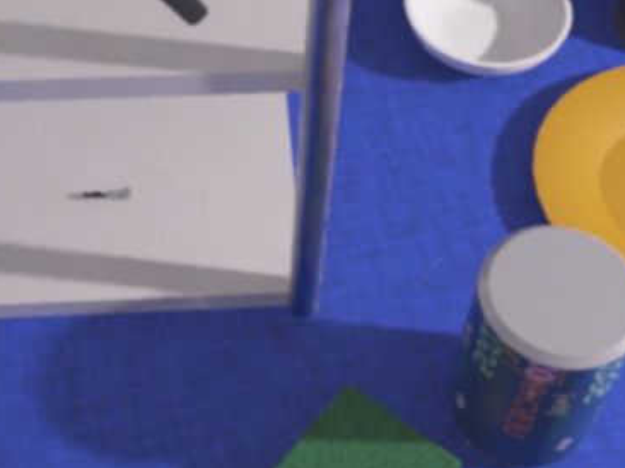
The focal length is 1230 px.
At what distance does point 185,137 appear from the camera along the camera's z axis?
709 mm

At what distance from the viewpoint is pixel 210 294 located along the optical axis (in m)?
0.650

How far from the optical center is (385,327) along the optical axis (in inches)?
25.99

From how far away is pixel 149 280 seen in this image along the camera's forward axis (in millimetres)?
653

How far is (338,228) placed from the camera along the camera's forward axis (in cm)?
69.5

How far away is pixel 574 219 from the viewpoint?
2.268 feet

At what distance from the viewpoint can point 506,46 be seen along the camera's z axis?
2.541ft
